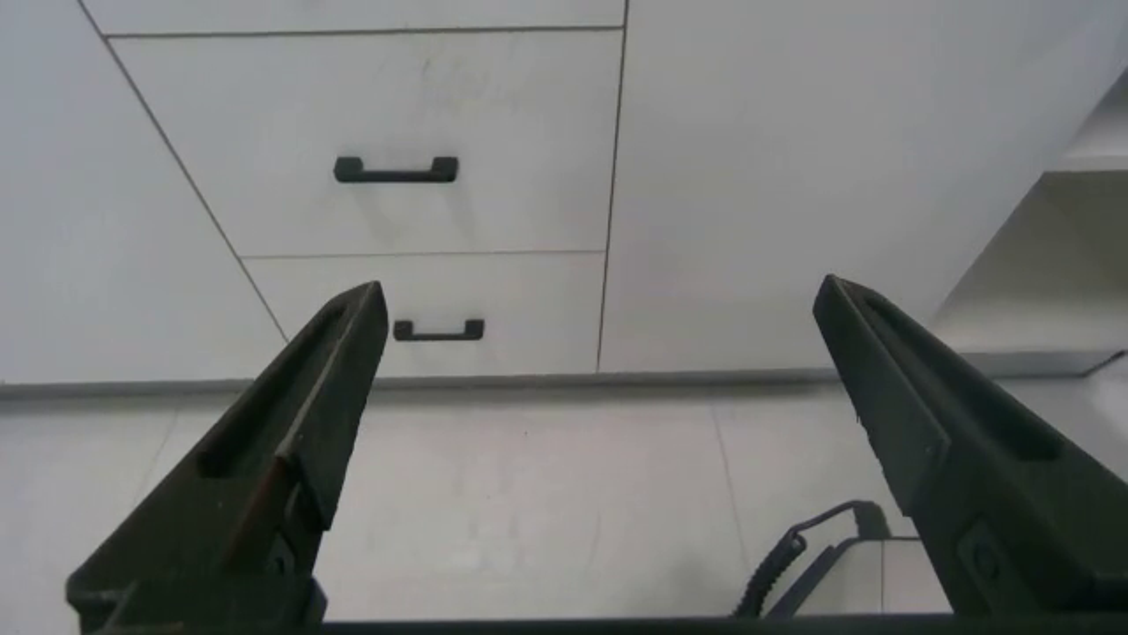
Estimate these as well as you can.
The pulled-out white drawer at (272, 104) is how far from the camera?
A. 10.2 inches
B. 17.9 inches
B.

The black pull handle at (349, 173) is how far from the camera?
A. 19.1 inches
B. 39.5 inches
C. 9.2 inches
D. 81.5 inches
A.

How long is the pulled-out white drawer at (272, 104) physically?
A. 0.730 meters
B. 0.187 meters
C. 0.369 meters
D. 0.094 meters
C.

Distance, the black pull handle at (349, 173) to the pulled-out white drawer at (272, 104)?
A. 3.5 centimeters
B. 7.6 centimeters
B.

